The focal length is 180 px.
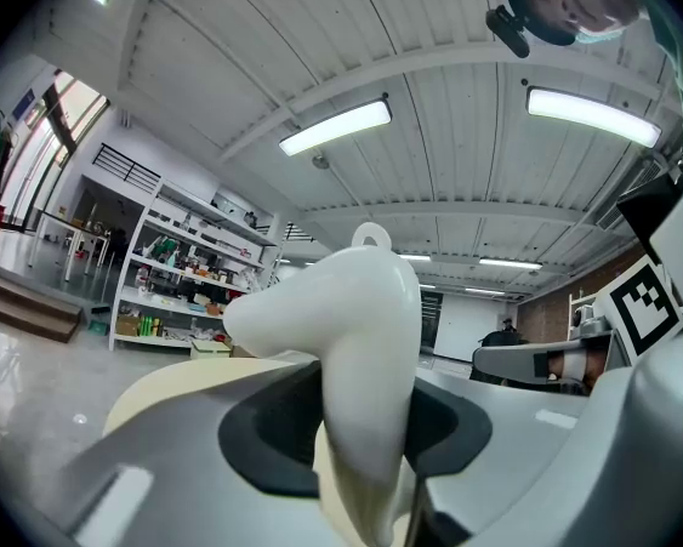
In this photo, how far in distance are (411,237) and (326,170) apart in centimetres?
225.9

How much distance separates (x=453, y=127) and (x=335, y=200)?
7.166 ft

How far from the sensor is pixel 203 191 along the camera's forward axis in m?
5.332

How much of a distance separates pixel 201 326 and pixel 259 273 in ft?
4.050

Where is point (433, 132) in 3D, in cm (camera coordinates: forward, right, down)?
(140.6, 89.1, -139.0)

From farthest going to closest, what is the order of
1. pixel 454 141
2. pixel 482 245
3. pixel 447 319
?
pixel 447 319 → pixel 482 245 → pixel 454 141

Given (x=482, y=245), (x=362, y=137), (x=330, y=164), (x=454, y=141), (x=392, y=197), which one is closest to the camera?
(x=454, y=141)

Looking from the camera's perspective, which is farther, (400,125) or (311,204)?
(311,204)

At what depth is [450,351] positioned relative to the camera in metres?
5.390

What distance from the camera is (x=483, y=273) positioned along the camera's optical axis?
427.6 cm

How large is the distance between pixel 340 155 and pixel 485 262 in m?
3.133

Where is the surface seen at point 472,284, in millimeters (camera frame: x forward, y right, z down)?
(4862, 4026, 338)

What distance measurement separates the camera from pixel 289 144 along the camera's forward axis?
5.249 ft

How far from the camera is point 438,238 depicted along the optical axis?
134.73 inches

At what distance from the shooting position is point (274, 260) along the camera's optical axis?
118.73 inches

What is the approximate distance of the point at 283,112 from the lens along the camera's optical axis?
1385 mm

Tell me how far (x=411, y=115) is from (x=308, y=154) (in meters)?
1.382

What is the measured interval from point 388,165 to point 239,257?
7.567 ft

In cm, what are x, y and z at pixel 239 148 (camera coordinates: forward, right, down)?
(192.8, -132.7, -160.9)

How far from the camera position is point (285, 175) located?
2.693 m

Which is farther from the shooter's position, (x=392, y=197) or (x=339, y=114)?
(x=392, y=197)

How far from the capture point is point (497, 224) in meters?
2.340

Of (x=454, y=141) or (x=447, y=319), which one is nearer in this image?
(x=454, y=141)
